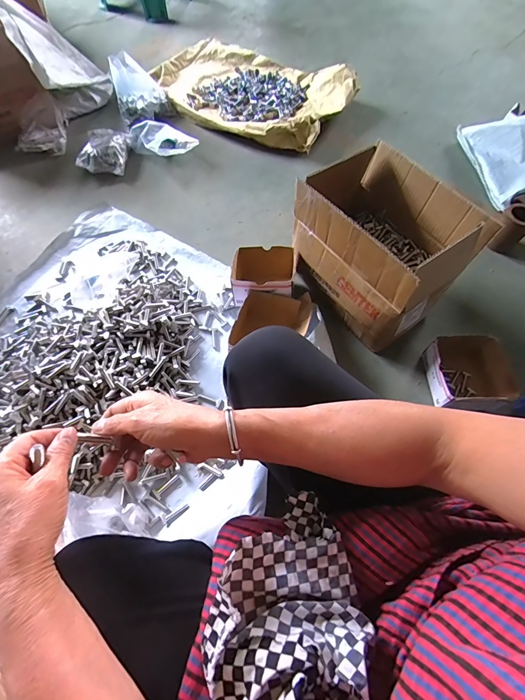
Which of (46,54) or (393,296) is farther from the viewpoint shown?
(46,54)

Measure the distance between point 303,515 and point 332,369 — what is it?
0.524ft

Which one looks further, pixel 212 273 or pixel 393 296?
pixel 212 273

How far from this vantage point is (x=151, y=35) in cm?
141.2

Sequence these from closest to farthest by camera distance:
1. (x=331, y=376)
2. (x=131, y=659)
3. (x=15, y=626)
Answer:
(x=15, y=626), (x=131, y=659), (x=331, y=376)

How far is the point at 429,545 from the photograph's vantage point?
0.319 metres

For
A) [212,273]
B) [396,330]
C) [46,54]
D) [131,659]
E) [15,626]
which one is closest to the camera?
[15,626]

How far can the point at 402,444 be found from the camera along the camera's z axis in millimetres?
281

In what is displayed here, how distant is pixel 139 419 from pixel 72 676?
16.7 centimetres

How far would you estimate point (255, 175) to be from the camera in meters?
1.080

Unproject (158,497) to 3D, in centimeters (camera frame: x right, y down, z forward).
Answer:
(-20.3, 28.8, 64.6)

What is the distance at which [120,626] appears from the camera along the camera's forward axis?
0.824ft

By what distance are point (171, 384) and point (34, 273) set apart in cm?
52.5

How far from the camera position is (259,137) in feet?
3.634

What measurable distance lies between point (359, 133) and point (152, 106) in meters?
0.710

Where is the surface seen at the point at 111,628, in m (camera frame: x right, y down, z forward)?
(-0.114, 0.210, 0.248)

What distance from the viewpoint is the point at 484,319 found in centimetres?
89.5

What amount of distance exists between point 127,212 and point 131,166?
201mm

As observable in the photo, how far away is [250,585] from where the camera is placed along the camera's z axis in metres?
0.279

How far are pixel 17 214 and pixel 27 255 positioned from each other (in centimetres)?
19.8

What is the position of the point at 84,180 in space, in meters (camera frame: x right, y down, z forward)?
(-0.568, -0.540, 1.069)

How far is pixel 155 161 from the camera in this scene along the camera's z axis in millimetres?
1109

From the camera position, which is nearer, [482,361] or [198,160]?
[482,361]
